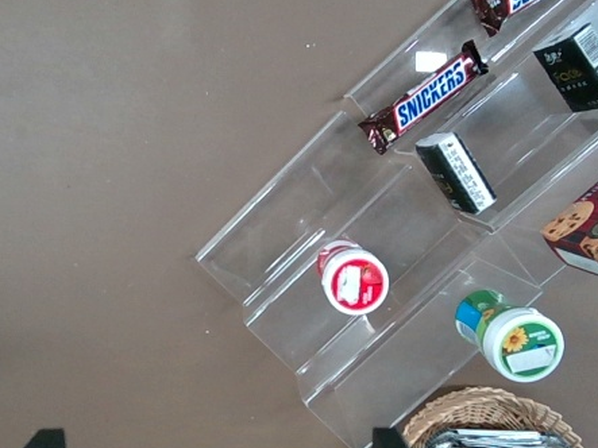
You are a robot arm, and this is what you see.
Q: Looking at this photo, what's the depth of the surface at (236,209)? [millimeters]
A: 590 millimeters.
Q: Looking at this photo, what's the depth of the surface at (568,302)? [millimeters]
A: 629 millimeters.
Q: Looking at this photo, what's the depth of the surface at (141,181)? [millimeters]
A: 578 millimeters.
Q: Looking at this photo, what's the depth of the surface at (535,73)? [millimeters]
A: 581 millimeters.
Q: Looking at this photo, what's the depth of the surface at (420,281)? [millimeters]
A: 603 millimeters.
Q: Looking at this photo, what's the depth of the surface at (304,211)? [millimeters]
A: 594 millimeters.
